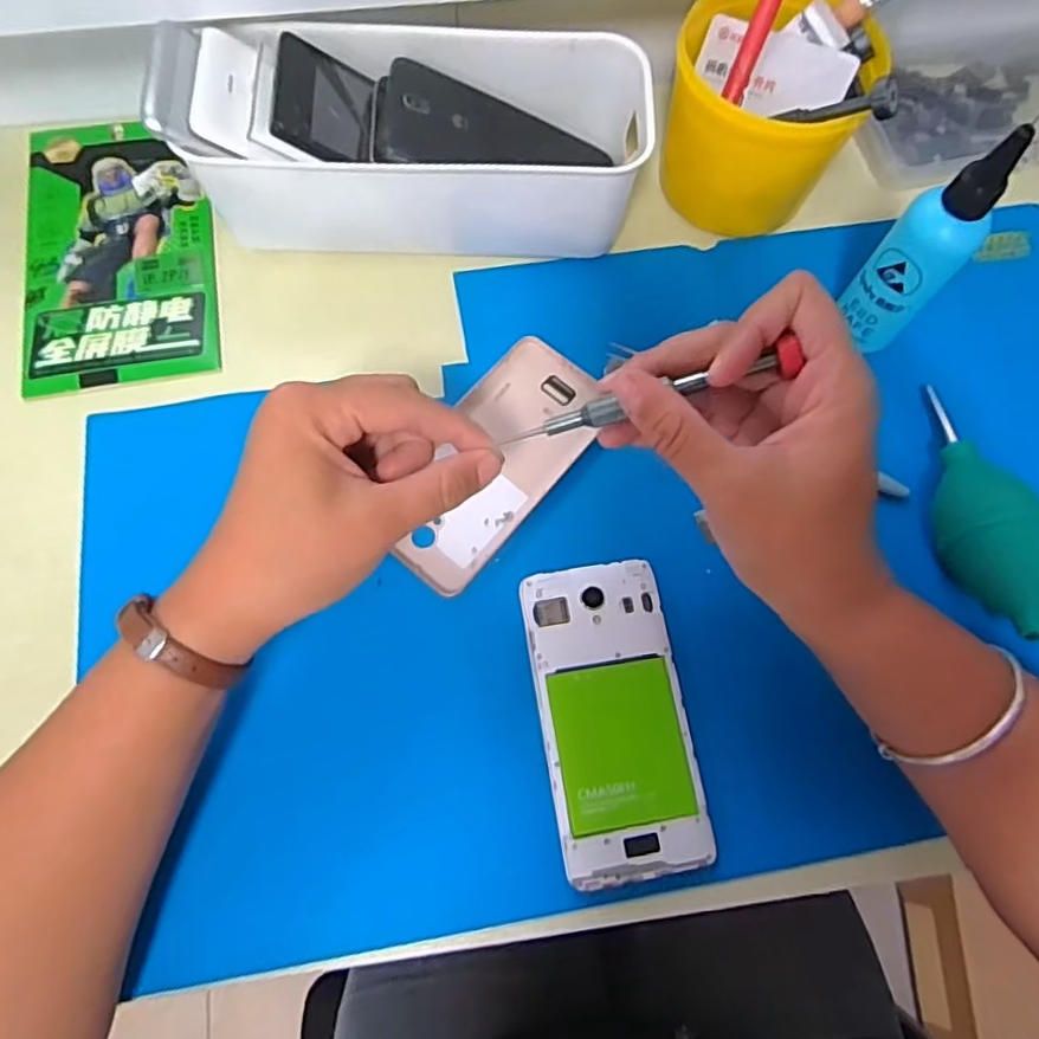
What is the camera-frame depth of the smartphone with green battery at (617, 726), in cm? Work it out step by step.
Edges: (588, 566), (645, 881)
Physical size parallel to the image plane ≈ 15.3 cm
Size in the image = √((645 - 588)² + (881 - 566)²) = 320 px
Focal length ≈ 700 px
Depth = focal length · physical size / size in the image = 700 · 15.3 / 320 = 33.5 cm
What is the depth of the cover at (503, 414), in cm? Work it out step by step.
Edges: (576, 365), (402, 564)
Physical size parallel to the image plane ≈ 14.4 cm
Size in the image = √((576 - 402)² + (564 - 365)²) = 264 px
Depth = focal length · physical size / size in the image = 700 · 14.4 / 264 = 38.2 cm
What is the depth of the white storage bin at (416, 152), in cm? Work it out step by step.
Edges: (142, 120), (656, 136)
Physical size parallel to the image plane ≈ 29.5 cm
Size in the image = √((656 - 142)² + (136 - 120)²) = 514 px
Depth = focal length · physical size / size in the image = 700 · 29.5 / 514 = 40.2 cm
